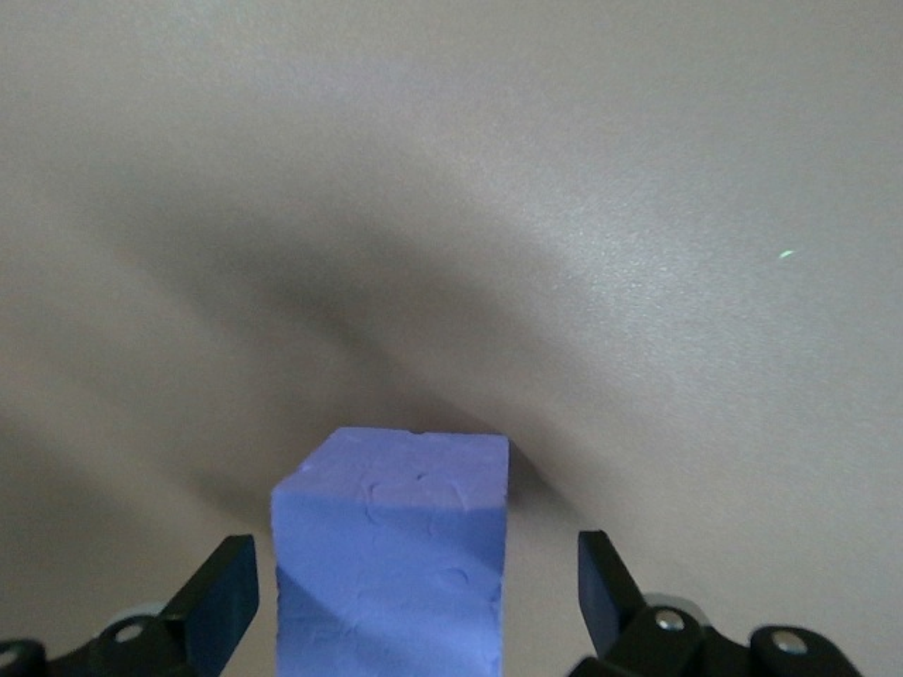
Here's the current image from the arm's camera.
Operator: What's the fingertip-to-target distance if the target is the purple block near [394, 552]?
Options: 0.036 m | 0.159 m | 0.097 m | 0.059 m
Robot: 0.036 m
